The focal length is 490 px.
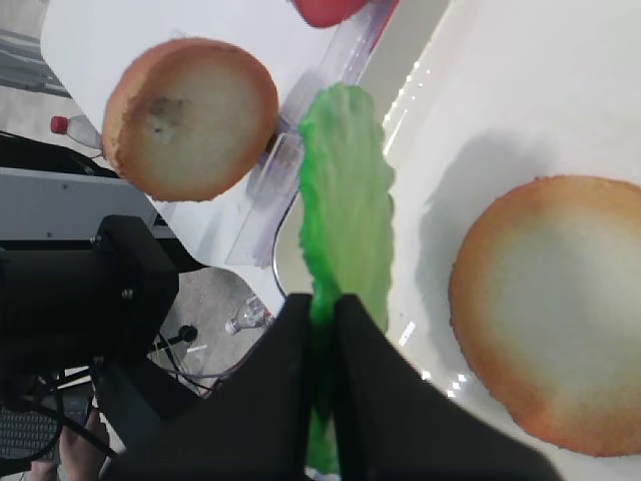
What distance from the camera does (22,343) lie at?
356 millimetres

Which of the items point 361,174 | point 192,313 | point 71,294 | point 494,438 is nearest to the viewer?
point 494,438

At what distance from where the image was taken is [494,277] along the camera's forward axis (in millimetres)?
195

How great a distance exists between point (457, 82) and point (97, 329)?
329mm

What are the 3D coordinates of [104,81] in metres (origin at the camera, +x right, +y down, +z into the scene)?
(-0.204, -0.134, 0.461)

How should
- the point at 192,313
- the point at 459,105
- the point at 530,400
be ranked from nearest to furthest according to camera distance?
the point at 530,400
the point at 459,105
the point at 192,313

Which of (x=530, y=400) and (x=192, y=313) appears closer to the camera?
(x=530, y=400)

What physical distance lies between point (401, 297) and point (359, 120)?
0.120 meters

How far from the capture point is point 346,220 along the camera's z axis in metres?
0.126

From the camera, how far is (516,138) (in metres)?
0.206

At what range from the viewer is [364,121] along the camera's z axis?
148 mm

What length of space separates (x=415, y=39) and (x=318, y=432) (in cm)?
18.6

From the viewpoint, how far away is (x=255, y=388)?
7.6 cm

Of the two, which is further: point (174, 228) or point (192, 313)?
point (192, 313)

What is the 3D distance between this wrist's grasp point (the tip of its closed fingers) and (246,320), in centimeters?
106.6

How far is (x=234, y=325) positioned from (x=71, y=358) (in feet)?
2.506

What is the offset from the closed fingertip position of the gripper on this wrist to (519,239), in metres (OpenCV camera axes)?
(0.076, -0.020, 0.067)

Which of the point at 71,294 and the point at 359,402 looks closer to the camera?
the point at 359,402

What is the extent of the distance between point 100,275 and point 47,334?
55 millimetres

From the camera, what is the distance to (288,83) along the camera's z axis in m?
0.302

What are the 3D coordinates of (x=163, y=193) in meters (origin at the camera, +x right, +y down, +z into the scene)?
(-0.088, -0.017, 0.269)

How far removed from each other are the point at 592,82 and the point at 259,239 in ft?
0.632

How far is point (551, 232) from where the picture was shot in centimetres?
18.2

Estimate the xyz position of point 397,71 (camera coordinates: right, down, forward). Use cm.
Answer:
(3.6, -7.5, 23.9)

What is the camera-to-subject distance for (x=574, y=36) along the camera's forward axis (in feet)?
0.633

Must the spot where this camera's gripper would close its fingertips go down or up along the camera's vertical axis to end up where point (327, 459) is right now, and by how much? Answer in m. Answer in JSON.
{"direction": "down", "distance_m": 0.029}

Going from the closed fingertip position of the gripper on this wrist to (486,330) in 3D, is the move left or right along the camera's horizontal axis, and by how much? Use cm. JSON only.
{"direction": "right", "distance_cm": 6.6}
